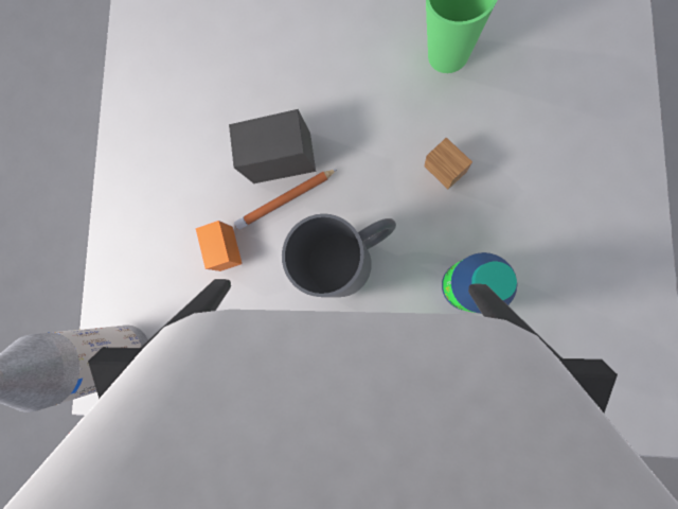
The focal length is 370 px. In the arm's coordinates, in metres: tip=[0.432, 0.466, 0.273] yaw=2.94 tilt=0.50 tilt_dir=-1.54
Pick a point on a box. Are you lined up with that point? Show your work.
Box: at (272, 146)
Spot straight below the gripper: (381, 294)
Offset right in the image ≈ -0.110 m
Offset up in the image ≈ 0.150 m
Image right, in the arm's axes = (cos(yaw), sin(yaw)) = (cos(2.94), sin(2.94)) = (-0.980, 0.200)
Image up, in the arm's axes = (-sin(yaw), cos(yaw)) = (-0.200, -0.980)
Move = offset right × image right + offset up × image up = -0.110 × (-0.980, 0.200) + 0.150 × (-0.200, -0.980) = (0.078, -0.169) m
Target = tip + move = (0.432, 0.466) + (0.078, -0.169) = (0.510, 0.297) m
Length of the move = √(0.078² + (-0.169)²) = 0.186 m
Lined up (within 0.02 m)? 0.186 ≥ 0.02, so no
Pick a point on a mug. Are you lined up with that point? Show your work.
Mug: at (331, 255)
Spot straight below the gripper: (381, 294)
Offset right in the image ≈ -0.056 m
Offset up in the image ≈ 0.043 m
Image right, in the arm's axes = (cos(yaw), sin(yaw)) = (cos(2.94), sin(2.94)) = (-0.980, 0.200)
Image up, in the arm's axes = (-sin(yaw), cos(yaw)) = (-0.200, -0.980)
Move = offset right × image right + offset up × image up = -0.056 × (-0.980, 0.200) + 0.043 × (-0.200, -0.980) = (0.046, -0.053) m
Target = tip + move = (0.432, 0.466) + (0.046, -0.053) = (0.478, 0.413) m
Length of the move = √(0.046² + (-0.053)²) = 0.070 m
Lined up (within 0.02 m)? 0.070 ≥ 0.02, so no
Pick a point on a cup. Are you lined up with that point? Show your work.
Cup: at (455, 35)
Spot straight below the gripper: (381, 294)
Offset right in the image ≈ 0.072 m
Offset up in the image ≈ 0.245 m
Image right, in the arm's axes = (cos(yaw), sin(yaw)) = (cos(2.94), sin(2.94)) = (-0.980, 0.200)
Image up, in the arm's axes = (-sin(yaw), cos(yaw)) = (-0.200, -0.980)
Move = offset right × image right + offset up × image up = 0.072 × (-0.980, 0.200) + 0.245 × (-0.200, -0.980) = (-0.120, -0.226) m
Target = tip + move = (0.432, 0.466) + (-0.120, -0.226) = (0.312, 0.240) m
Length of the move = √((-0.120)² + (-0.226)²) = 0.256 m
Lined up (within 0.02 m)? 0.256 ≥ 0.02, so no
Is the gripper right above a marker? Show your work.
Marker: at (283, 198)
Spot straight below the gripper: (381, 294)
Offset right in the image ≈ -0.112 m
Offset up in the image ≈ 0.107 m
Image right, in the arm's axes = (cos(yaw), sin(yaw)) = (cos(2.94), sin(2.94)) = (-0.980, 0.200)
Image up, in the arm's axes = (-sin(yaw), cos(yaw)) = (-0.200, -0.980)
Move = offset right × image right + offset up × image up = -0.112 × (-0.980, 0.200) + 0.107 × (-0.200, -0.980) = (0.088, -0.127) m
Target = tip + move = (0.432, 0.466) + (0.088, -0.127) = (0.520, 0.339) m
Length of the move = √(0.088² + (-0.127)²) = 0.155 m
Lined up (within 0.02 m)? 0.155 ≥ 0.02, so no
